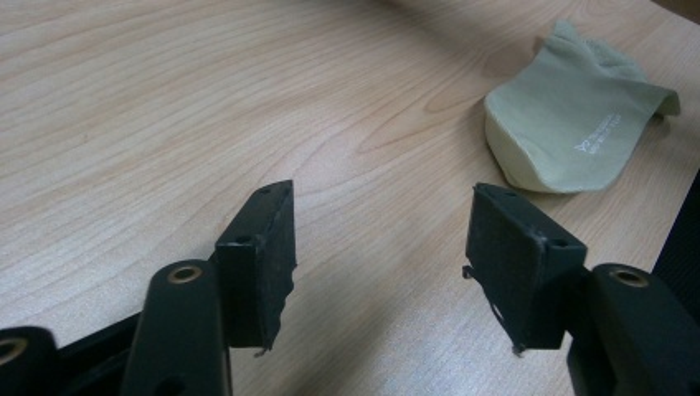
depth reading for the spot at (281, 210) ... 8.7 centimeters
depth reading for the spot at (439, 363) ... 11.6 centimeters
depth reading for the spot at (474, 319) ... 12.7 centimeters
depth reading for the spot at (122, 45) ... 15.9 centimeters
